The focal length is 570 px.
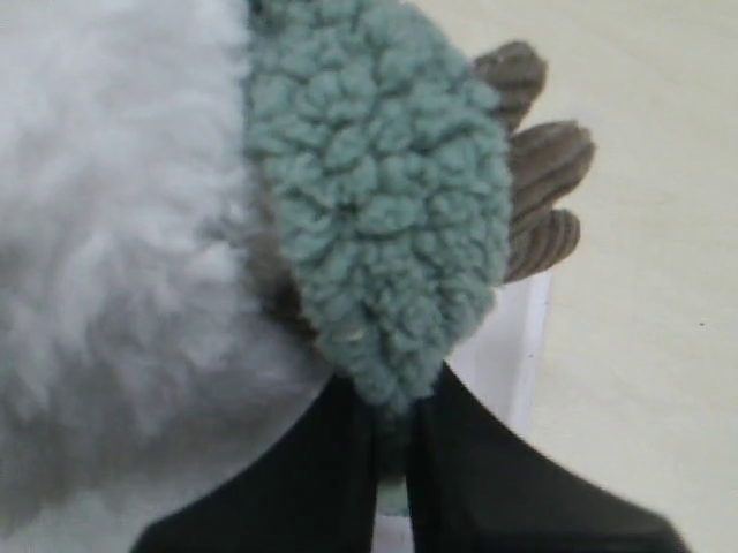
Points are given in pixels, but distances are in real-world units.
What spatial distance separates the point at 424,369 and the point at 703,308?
0.19 metres

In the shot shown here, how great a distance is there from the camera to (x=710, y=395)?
21.9cm

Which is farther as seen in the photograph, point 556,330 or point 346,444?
point 556,330

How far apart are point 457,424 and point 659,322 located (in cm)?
18.0

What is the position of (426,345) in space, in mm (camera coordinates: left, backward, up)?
(-9, -89, -15)

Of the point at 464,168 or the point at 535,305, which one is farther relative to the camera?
the point at 535,305

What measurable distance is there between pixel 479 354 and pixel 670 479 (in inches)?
3.14

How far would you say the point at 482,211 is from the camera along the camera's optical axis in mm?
86

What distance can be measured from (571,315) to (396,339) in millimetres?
161

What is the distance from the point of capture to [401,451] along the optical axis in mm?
97

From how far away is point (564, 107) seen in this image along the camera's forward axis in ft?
0.87

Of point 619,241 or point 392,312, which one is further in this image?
point 619,241

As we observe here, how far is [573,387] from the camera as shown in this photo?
21.8 cm

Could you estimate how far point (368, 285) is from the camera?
85 millimetres

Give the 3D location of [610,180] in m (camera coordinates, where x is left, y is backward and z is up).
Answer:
(-0.107, -0.253, 0.032)

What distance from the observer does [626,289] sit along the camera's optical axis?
0.23 m

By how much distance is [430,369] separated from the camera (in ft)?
0.30

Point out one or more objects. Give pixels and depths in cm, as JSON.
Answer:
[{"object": "scarf", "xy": [381, 207], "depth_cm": 8.2}]
